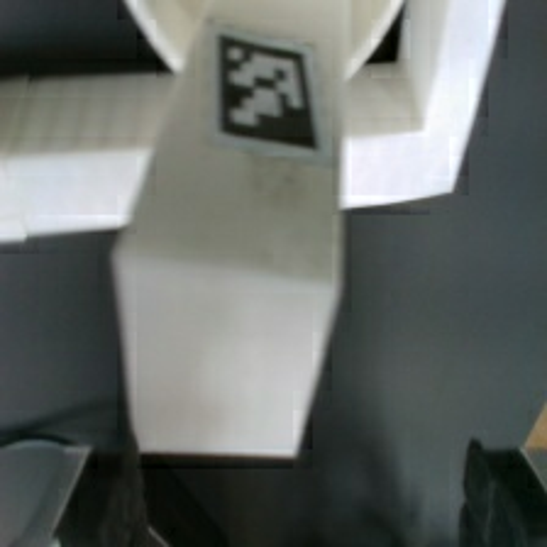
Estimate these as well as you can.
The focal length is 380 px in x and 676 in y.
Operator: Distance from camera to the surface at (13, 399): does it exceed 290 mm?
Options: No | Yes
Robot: No
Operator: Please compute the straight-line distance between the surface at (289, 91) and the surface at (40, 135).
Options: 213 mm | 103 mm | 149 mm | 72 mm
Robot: 103 mm
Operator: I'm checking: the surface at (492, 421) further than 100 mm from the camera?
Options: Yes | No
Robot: Yes
